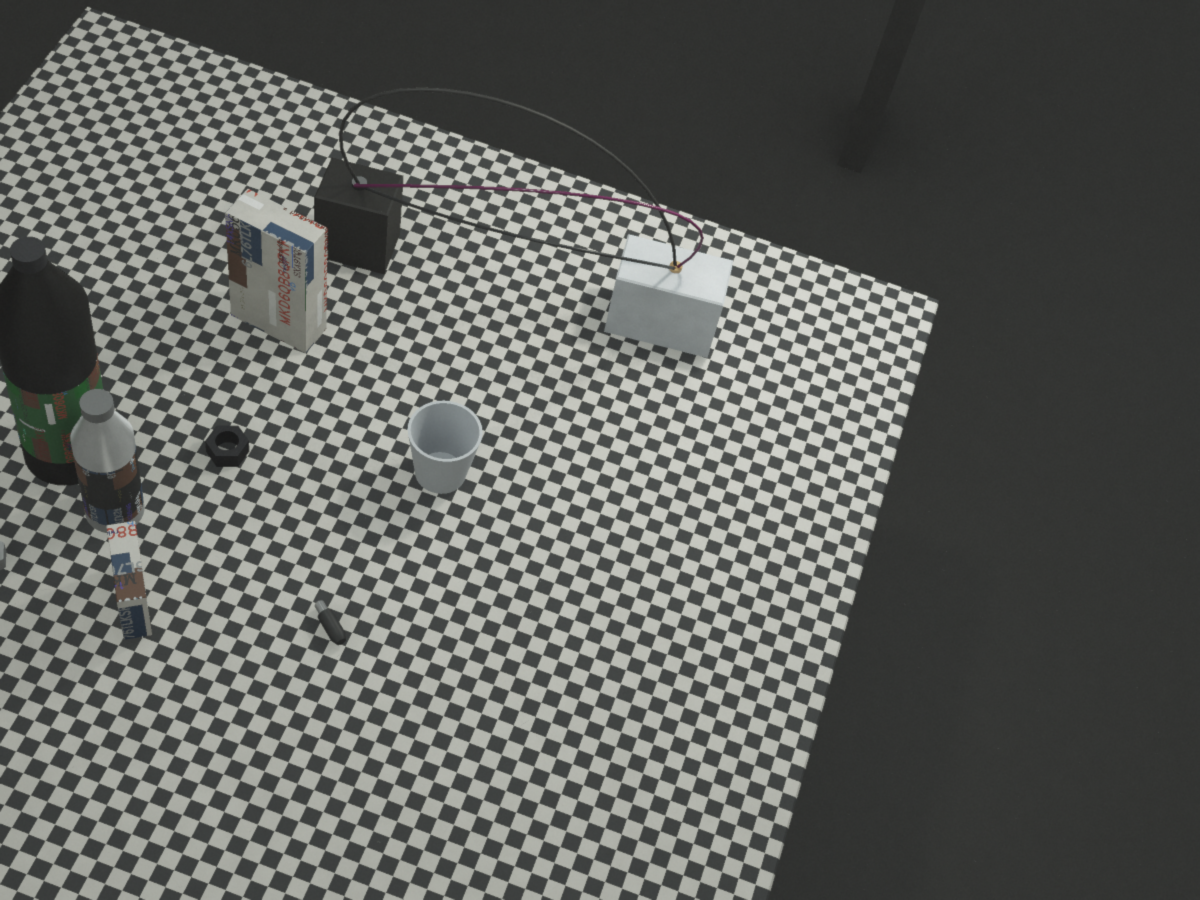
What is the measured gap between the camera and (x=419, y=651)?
1.679m

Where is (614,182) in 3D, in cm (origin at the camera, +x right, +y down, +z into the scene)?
(2.5, -46.1, 293.8)

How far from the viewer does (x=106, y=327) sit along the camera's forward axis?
185.2 centimetres

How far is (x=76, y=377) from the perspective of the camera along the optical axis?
1.606 meters

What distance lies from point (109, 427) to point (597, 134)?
1.572 metres

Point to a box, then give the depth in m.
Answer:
[129,580], 1.597 m

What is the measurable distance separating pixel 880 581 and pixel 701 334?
773 mm

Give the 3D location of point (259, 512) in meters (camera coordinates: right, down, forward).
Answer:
(-0.348, 0.064, 1.745)

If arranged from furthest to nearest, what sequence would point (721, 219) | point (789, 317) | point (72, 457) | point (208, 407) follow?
point (721, 219), point (789, 317), point (208, 407), point (72, 457)

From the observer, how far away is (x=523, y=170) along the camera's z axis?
6.799ft

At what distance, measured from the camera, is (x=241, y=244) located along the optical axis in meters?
1.776

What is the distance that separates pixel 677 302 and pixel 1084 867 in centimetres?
103.0

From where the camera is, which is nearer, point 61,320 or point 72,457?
point 61,320

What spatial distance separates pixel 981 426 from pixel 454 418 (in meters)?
1.230

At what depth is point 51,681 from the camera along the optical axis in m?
1.608

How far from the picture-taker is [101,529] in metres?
1.703

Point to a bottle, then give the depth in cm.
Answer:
(46, 358), 156.3 cm

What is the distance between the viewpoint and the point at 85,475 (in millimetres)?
1629
